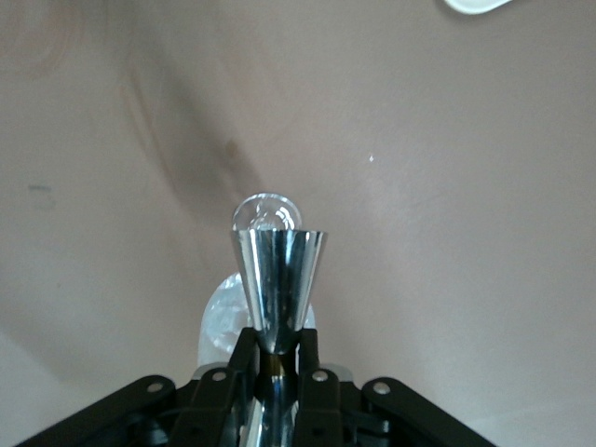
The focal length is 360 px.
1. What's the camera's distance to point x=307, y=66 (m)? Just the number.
0.295
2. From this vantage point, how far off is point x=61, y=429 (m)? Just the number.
0.092
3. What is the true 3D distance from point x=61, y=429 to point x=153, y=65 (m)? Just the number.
0.276
